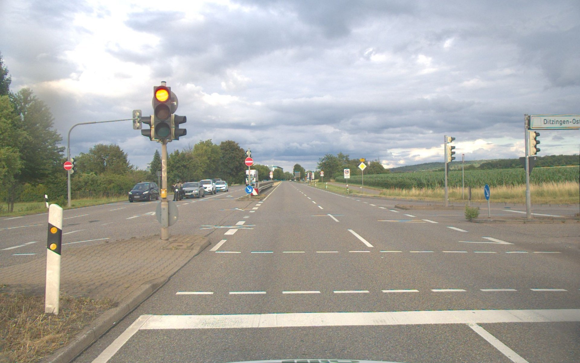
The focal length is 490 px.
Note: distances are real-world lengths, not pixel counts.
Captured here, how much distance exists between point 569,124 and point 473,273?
13.3 metres

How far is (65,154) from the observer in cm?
3490

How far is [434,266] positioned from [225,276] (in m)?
3.71

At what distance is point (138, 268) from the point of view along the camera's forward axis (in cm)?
841

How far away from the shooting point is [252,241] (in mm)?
12194

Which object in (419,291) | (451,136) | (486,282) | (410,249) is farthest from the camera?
(451,136)

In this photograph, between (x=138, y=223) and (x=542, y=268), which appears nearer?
(x=542, y=268)

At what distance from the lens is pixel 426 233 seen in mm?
14270

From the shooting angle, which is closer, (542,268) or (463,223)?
(542,268)

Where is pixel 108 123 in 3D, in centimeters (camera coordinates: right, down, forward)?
(-1361, -385, 3566)

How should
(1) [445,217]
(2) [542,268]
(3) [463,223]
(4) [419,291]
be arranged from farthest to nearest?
(1) [445,217] → (3) [463,223] → (2) [542,268] → (4) [419,291]

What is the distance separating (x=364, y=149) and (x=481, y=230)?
104ft

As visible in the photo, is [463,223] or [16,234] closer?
[16,234]

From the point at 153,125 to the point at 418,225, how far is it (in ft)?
31.9

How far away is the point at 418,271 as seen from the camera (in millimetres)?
8206

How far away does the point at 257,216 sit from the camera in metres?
20.4

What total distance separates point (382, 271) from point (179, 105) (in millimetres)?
6107

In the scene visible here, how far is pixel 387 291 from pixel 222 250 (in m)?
4.88

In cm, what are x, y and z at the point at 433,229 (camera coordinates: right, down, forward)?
(439, 155, 1550)

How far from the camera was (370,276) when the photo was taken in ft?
25.4

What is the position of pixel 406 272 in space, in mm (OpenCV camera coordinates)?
(1856, 1483, 8102)

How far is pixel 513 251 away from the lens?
1081cm

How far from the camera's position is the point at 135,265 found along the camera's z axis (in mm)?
8801
